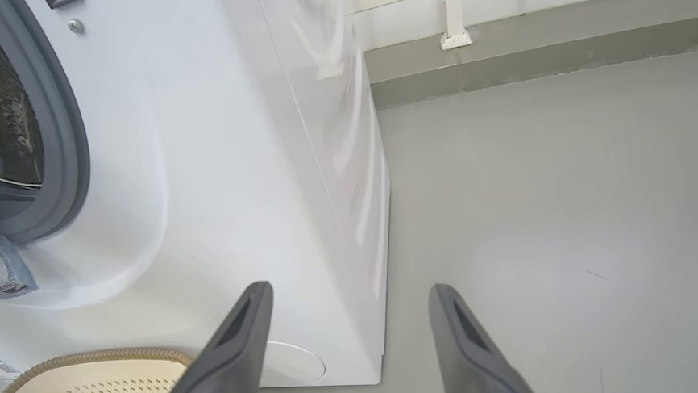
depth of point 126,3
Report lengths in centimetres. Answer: 20.3 centimetres
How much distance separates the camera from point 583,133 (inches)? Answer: 28.7 inches
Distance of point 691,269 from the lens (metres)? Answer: 0.458 metres
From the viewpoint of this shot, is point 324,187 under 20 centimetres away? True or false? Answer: false
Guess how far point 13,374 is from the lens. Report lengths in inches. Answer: 20.1 inches
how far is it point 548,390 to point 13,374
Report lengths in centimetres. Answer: 69.5 centimetres
